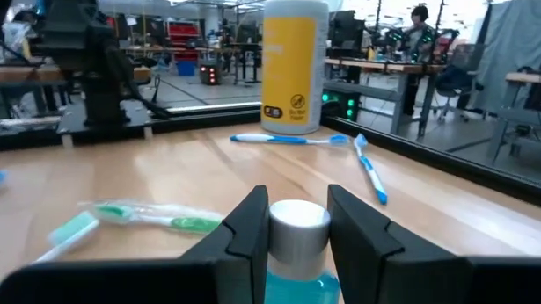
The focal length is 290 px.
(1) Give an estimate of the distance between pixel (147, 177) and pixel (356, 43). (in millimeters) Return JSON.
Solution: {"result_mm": 3943}
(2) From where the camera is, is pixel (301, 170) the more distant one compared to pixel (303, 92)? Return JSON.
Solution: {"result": false}
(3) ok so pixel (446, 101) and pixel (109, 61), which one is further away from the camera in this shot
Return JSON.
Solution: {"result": "pixel (446, 101)"}
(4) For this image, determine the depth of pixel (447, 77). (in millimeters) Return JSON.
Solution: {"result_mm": 4084}
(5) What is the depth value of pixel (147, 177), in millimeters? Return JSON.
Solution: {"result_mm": 323}
